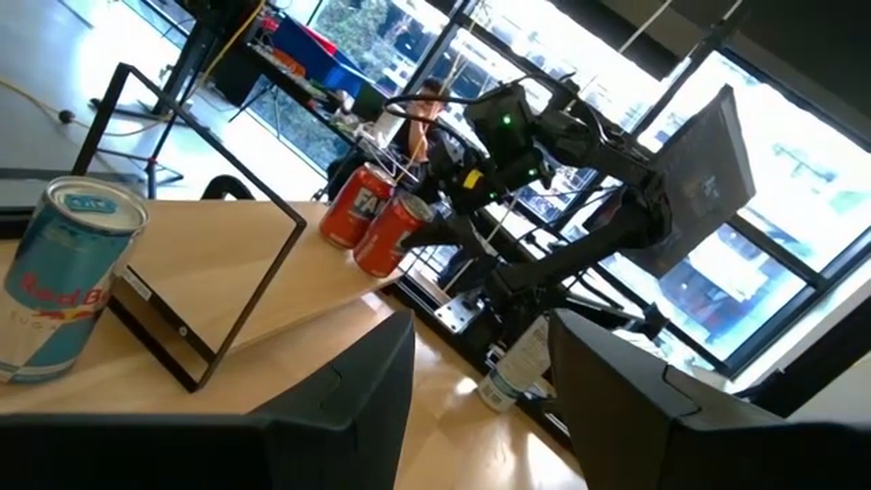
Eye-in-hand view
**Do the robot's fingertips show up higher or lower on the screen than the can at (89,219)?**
The robot's fingertips are lower in the frame.

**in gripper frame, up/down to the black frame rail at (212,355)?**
14.1 cm down in the tool frame.

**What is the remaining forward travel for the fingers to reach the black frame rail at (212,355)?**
About 19.8 cm along the axis.

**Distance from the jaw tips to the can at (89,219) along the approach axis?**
Estimated 14.2 cm.

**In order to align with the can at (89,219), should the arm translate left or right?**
Left, as far as I can tell.

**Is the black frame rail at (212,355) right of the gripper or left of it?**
My answer: left.

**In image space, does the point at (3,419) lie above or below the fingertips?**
The point at (3,419) appears below the fingertips in the photo.

